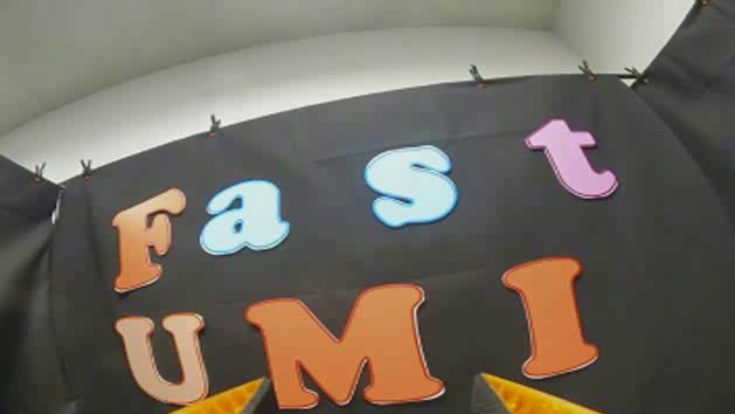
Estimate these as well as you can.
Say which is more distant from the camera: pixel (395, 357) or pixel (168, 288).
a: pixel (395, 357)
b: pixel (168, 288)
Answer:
b
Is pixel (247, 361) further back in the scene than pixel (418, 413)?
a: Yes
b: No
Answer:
a
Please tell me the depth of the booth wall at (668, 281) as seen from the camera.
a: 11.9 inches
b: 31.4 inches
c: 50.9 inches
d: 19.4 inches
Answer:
b
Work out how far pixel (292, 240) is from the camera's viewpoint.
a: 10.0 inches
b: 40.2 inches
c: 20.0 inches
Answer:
b
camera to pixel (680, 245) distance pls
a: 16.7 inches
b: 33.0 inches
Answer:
b
